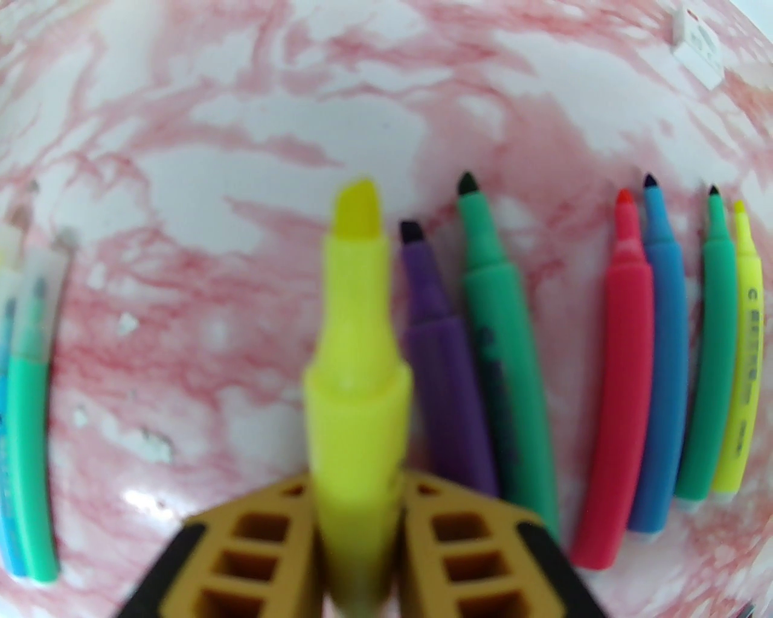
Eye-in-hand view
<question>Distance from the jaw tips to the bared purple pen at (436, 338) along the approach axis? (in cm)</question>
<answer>1.7 cm</answer>
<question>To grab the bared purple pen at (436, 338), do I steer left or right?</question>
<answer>right</answer>
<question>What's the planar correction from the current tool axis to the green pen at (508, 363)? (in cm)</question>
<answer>right 3.2 cm and up 2.9 cm</answer>
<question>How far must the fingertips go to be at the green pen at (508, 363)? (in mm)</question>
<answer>45 mm</answer>
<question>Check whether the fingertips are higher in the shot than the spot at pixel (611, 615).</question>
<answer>yes</answer>
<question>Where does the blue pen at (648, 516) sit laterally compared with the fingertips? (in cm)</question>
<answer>right 8.5 cm</answer>
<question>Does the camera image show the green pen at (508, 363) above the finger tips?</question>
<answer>yes</answer>
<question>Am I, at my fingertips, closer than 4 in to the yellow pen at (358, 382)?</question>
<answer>yes</answer>
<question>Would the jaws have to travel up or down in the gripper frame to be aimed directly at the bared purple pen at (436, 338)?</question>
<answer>up</answer>
